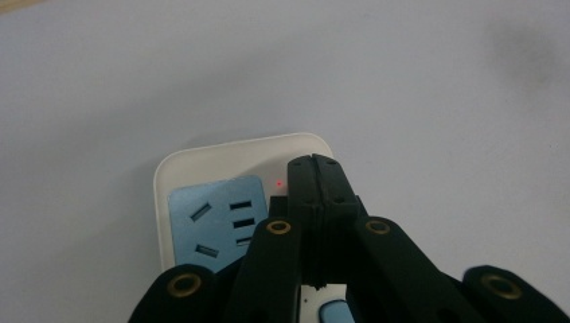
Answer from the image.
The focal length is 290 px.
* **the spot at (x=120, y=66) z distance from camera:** 0.15 metres
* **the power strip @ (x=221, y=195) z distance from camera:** 0.11 metres
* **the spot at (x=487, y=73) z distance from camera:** 0.18 metres
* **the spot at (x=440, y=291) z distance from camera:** 0.05 metres
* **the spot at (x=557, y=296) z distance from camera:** 0.15 metres
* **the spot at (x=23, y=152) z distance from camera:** 0.13 metres
